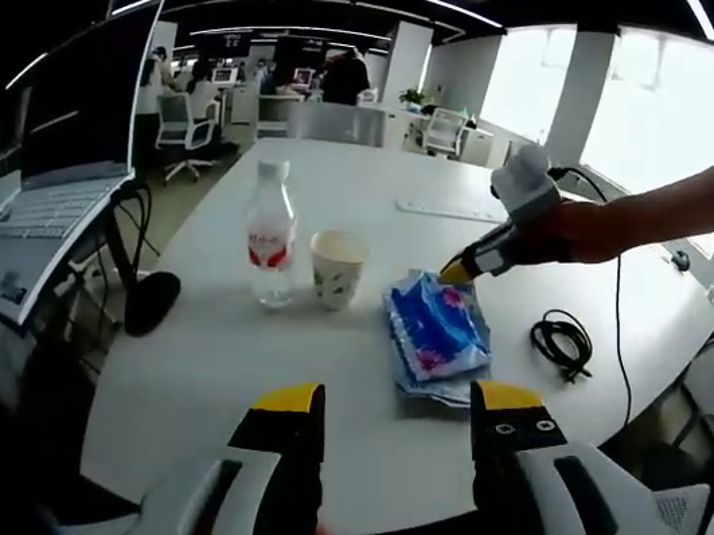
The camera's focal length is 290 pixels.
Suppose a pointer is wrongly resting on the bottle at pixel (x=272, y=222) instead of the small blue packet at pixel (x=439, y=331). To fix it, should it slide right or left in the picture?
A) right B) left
A
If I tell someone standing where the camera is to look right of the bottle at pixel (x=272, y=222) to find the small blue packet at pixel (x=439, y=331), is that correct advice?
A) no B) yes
B
